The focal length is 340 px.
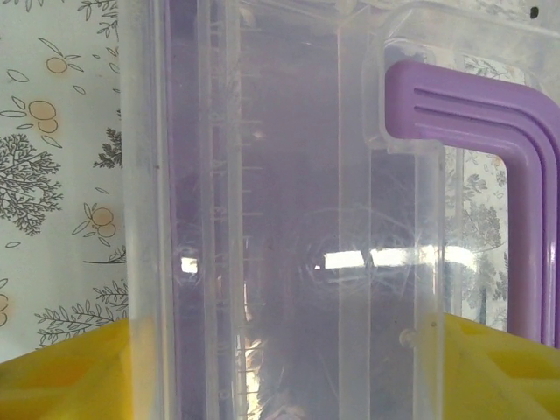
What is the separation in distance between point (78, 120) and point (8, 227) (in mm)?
62

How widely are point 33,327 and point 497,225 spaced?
405 mm

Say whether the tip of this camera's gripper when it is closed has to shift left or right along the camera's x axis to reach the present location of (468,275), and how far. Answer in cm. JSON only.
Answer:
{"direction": "right", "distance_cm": 18.5}

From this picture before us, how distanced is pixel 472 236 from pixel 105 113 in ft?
1.108

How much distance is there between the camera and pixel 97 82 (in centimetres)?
18.0

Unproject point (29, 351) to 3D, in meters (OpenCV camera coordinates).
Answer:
(-0.127, 0.071, 0.169)

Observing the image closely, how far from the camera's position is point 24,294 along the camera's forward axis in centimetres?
16.8

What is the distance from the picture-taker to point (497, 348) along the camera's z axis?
0.233 feet

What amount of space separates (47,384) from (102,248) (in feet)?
0.414

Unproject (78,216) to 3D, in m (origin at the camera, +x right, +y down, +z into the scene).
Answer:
(-0.107, 0.003, 0.177)

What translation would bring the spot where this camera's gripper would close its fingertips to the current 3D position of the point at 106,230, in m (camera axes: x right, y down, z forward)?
(-0.098, -0.023, 0.090)

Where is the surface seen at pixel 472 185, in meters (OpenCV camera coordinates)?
(0.190, -0.025, 0.339)

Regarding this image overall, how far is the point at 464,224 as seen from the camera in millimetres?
334

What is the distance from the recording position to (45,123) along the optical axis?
0.169 metres

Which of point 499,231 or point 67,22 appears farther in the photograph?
point 499,231

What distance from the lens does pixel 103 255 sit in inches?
7.24

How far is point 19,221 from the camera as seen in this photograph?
16.6 centimetres

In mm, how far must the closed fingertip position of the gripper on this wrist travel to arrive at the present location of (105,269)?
134

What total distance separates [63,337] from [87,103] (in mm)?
123

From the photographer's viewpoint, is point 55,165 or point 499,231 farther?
point 499,231

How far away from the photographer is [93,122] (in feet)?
0.588

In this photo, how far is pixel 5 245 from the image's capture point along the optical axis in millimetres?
164

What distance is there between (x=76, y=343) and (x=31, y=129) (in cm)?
13.8

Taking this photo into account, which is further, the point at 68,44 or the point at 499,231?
the point at 499,231

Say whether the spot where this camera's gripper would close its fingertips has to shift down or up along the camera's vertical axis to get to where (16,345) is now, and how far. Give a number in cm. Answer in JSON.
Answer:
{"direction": "down", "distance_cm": 3.2}
